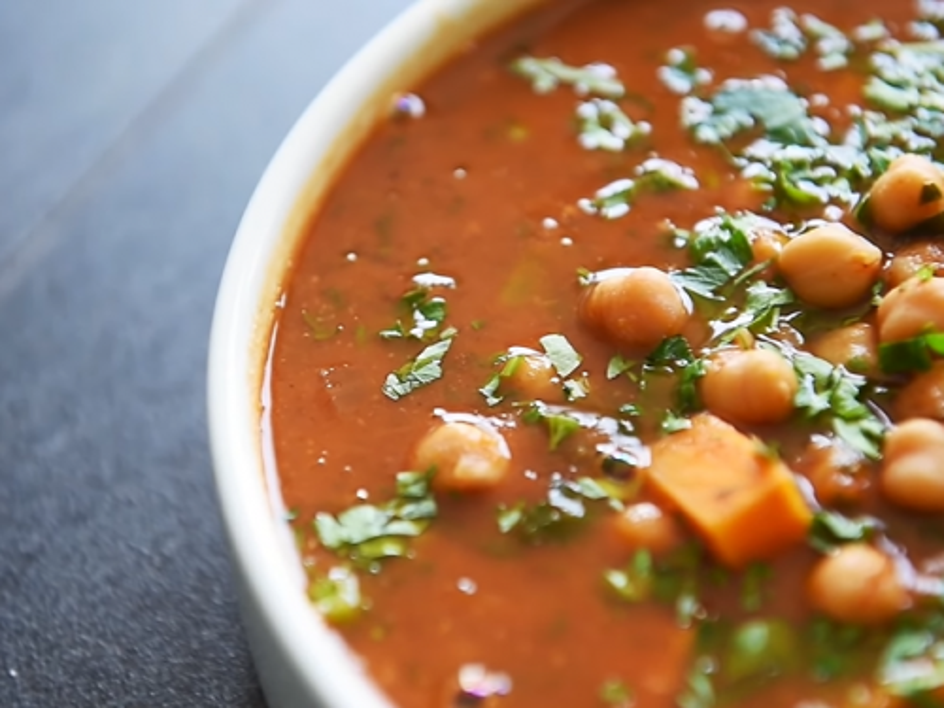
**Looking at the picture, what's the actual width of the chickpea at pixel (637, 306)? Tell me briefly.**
Probably around 12 mm.

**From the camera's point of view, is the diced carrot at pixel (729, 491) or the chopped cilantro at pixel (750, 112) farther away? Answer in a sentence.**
The chopped cilantro is more distant.

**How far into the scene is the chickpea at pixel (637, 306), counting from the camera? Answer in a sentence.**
It's roughly 228 mm from the lens.

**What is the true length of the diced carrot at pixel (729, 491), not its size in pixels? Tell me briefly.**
Maybe 17 mm.

